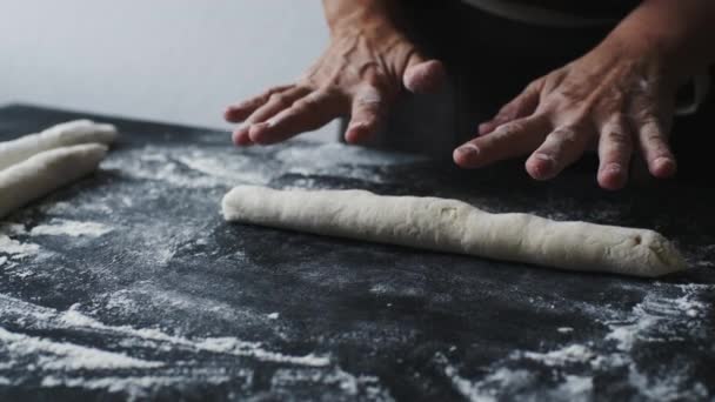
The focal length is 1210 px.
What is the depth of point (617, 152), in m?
0.77
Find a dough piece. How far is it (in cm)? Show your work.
Location: (455, 228)
Opposite edges: (226, 200), (685, 263)
Size in the image = sqrt((685 - 226)^2 + (263 - 200)^2) = 463 px
Actual size ≈ 30.0 cm
Distance from the camera = focal length * actual size / size in the image = 1210 * 30.0 / 463 = 78.4 cm
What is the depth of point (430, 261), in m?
0.78
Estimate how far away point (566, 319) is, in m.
0.71
